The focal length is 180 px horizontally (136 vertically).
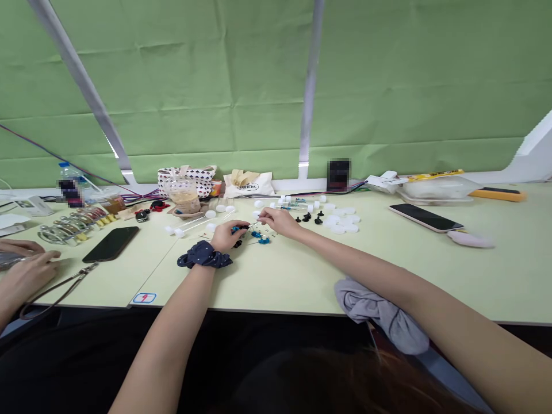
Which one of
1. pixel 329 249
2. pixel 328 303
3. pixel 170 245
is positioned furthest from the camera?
pixel 170 245

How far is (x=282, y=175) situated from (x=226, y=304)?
0.598m

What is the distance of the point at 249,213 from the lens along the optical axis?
24.28 inches

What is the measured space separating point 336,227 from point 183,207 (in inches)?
18.05

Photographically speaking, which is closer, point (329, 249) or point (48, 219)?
point (329, 249)

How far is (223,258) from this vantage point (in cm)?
35.6

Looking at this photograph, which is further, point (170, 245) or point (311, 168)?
point (311, 168)

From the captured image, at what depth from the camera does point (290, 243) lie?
0.468 metres

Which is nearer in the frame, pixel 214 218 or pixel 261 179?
pixel 214 218

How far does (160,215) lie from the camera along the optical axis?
0.607m

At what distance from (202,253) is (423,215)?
0.626 meters

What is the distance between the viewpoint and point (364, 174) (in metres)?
0.754

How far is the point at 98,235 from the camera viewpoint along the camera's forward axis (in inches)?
19.93

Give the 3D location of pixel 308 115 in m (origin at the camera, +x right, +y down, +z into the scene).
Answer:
(0.111, -0.427, 0.667)

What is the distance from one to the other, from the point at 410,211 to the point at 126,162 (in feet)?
3.696

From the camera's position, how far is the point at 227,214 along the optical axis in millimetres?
578

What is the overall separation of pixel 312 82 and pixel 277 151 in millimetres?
284

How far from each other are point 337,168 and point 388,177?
176 millimetres

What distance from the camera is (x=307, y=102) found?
2.080ft

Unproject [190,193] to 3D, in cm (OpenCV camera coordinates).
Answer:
(-27.5, -5.7, 55.6)

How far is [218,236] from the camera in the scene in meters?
0.399

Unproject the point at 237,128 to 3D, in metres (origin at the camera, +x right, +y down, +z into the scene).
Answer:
(-0.138, -0.368, 0.641)

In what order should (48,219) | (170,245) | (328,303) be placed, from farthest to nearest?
1. (48,219)
2. (170,245)
3. (328,303)
